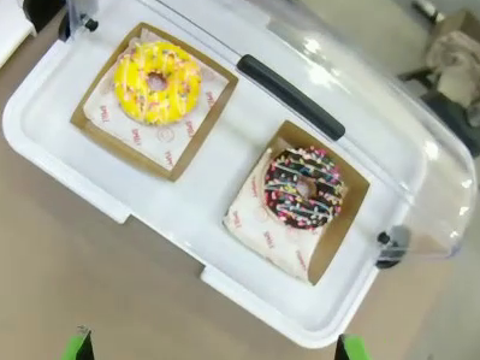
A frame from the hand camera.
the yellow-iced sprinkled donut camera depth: 460 mm
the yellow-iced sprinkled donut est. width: 91 mm
